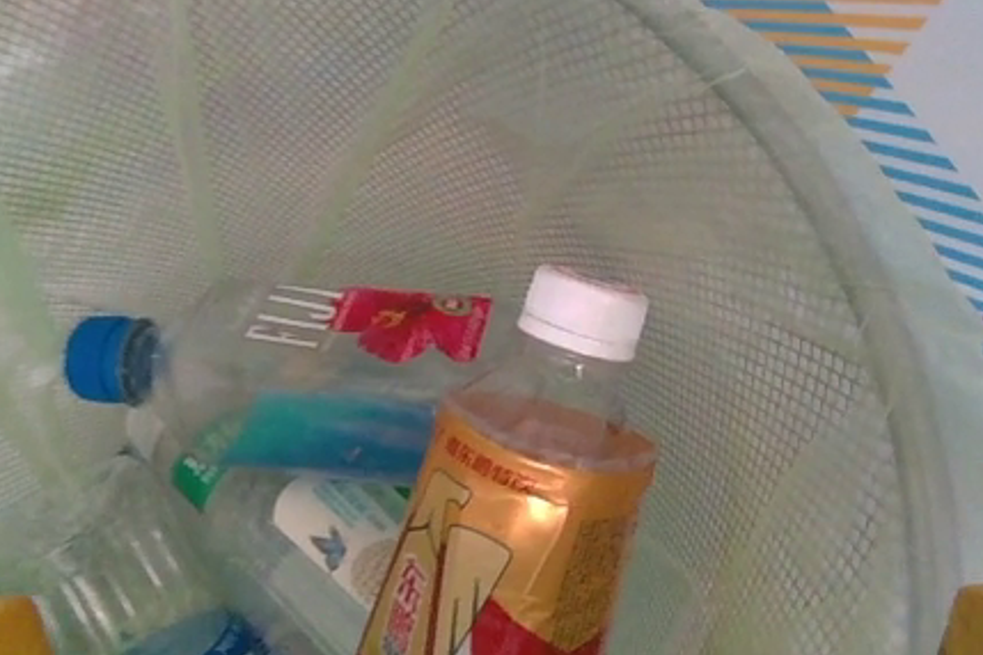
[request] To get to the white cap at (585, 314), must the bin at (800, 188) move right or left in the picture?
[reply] Left
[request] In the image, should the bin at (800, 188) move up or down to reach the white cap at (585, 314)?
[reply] Down
